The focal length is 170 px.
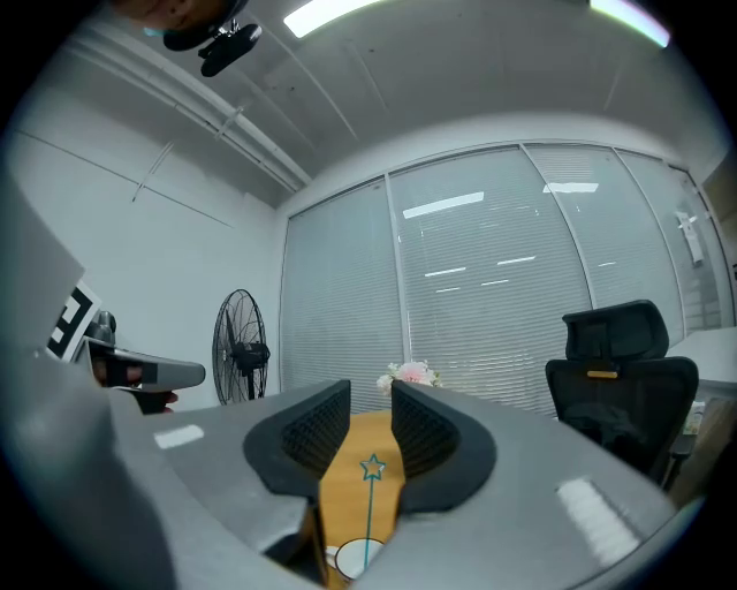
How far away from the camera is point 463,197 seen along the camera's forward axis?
0.99 metres

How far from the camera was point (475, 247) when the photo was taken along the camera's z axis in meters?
0.91

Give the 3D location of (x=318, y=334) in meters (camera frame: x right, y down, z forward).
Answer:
(-0.372, 0.298, 1.255)

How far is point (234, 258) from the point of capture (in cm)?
137.3

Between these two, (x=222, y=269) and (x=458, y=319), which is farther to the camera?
(x=222, y=269)

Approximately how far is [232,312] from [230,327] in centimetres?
17.6

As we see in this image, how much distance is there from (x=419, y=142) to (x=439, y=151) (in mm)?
241

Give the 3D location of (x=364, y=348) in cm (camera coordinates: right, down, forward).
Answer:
(-2.5, 34.3, 108.3)

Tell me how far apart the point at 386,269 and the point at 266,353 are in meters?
0.94

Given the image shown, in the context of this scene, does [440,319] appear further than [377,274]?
No

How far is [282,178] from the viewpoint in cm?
156.0

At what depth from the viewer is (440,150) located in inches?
44.07

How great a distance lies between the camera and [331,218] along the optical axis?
4.753 feet

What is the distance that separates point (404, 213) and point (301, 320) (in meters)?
1.14

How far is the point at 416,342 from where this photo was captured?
95.1 cm

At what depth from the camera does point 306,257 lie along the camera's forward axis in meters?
1.47

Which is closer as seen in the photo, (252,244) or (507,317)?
(507,317)
